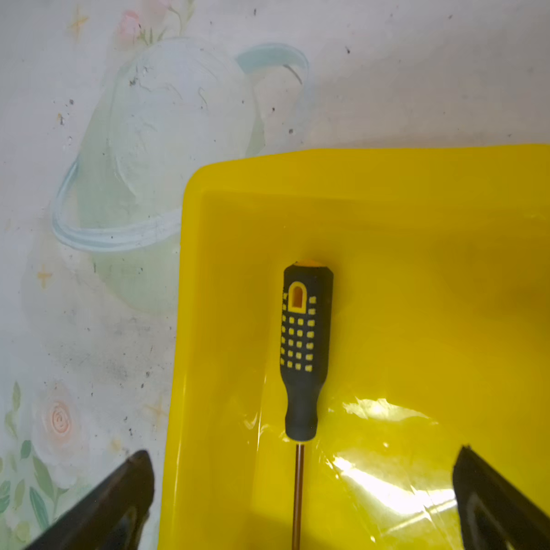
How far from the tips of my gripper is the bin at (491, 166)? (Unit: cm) 10.6 cm.
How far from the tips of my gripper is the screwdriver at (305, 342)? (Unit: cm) 6.7 cm.
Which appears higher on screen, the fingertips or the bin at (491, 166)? The bin at (491, 166).
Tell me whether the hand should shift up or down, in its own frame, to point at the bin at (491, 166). Up.
